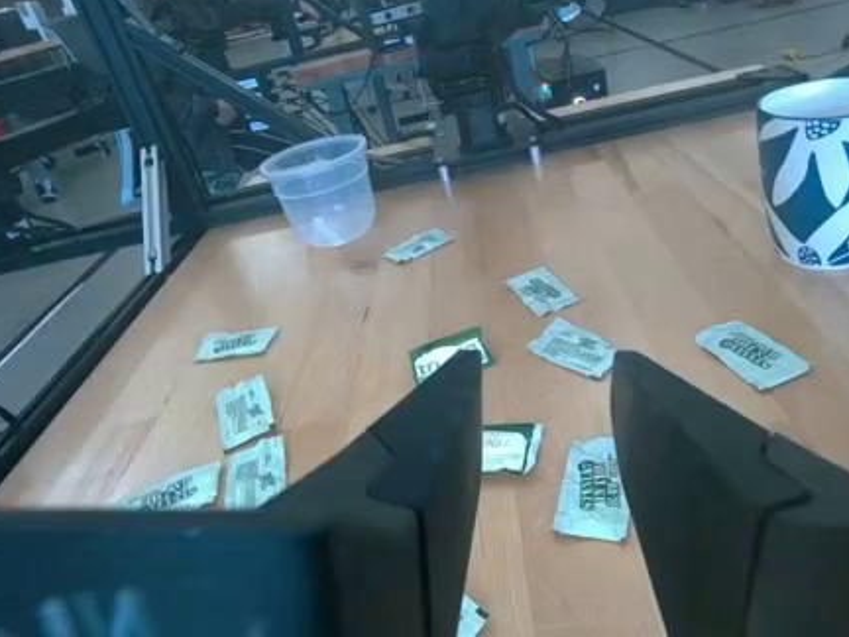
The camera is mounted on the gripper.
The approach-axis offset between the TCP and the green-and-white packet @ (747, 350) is 232 millimetres.
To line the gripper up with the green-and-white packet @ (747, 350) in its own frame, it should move 136 millimetres to the right and 110 millimetres down.
